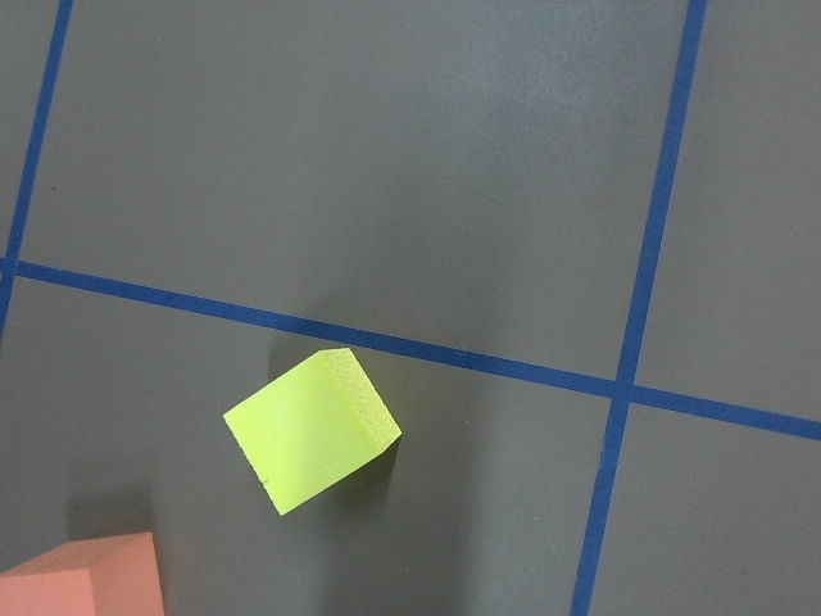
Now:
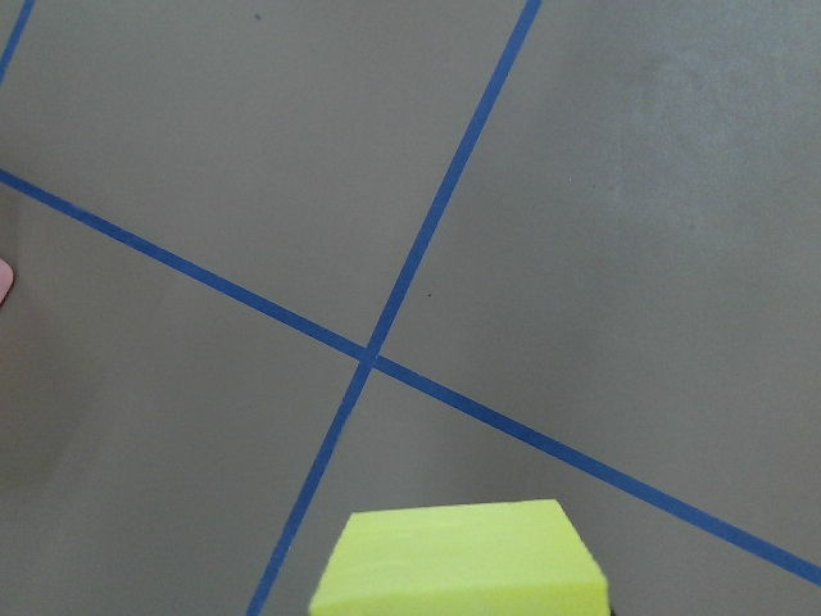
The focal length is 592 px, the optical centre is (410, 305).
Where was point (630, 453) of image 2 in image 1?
[265, 289]
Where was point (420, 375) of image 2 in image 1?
[60, 269]
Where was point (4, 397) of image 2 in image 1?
out of view
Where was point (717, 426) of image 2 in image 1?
[337, 239]
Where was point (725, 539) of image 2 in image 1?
[366, 346]
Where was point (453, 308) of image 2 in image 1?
[78, 194]
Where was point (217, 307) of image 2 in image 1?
out of view
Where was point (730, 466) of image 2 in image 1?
[356, 274]
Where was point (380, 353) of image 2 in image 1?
[19, 259]
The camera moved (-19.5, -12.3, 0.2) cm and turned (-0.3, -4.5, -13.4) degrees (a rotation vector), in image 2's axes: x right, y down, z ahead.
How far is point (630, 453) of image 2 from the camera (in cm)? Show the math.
Same point in image 1: (265, 289)
Lens distortion: small
With the camera's turn undone = (265, 289) rotated by (0.3, 4.5, 13.4) degrees = (321, 259)
Disparity in x = 321 − 630 = -309 px
Pixels from centre = 321 − 410 = -89 px
Depth = (focal length × move right − pixels from centre × move ahead) ÷ disparity = (592 × (-19.5) − (-89) × 0.2) ÷ (-309) = (-11544 − (-17.8)) ÷ (-309) = -11526.2 ÷ (-309) = 37.3 cm
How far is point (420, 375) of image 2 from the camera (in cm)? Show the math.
Same point in image 1: (60, 269)
Lens distortion: small
With the camera's turn undone = (60, 269) rotated by (0.3, 4.5, 13.4) degrees = (137, 196)
Disparity in x = 137 − 420 = -283 px
Pixels from centre = 137 − 410 = -273 px
Depth = (focal length × move right − pixels from centre × move ahead) ÷ disparity = (592 × (-19.5) − (-273) × 0.2) ÷ (-283) = (-11544 − (-54.6)) ÷ (-283) = -11489.4 ÷ (-283) = 40.6 cm
